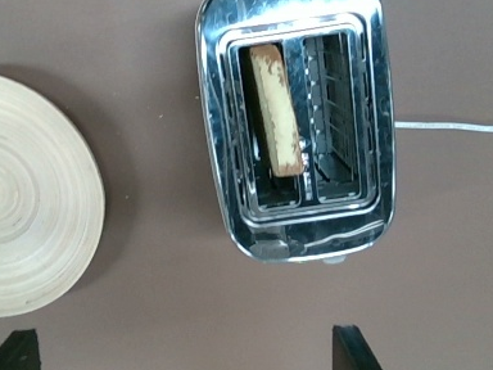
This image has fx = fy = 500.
Question: To center the gripper on the bread seen at [276, 107], go left or right?
Answer: right

Question: Looking through the wrist camera, do I go up or down to face the bread seen at [276, 107] head-on?
Answer: up

Question: How far does the TCP still need to travel forward to reach the level of the bread seen at [276, 107] (m)?
Answer: about 0.211 m

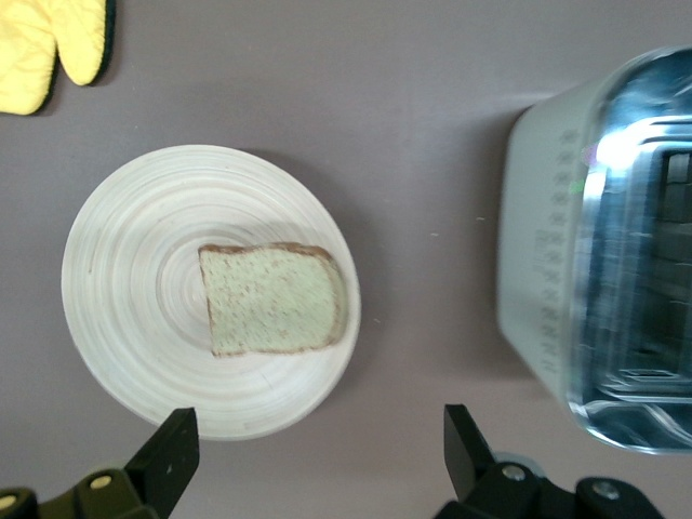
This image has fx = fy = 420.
Question: To center the gripper on the bread seen at [276, 300], go left or right?
Answer: left

Question: Looking through the wrist camera, do I go up or down to face the toaster seen at [607, 291] head-on?
Answer: up

Question: How far does the TCP still need to travel forward to reach the level of the plate seen at [130, 314] (m)?
Answer: about 0.285 m

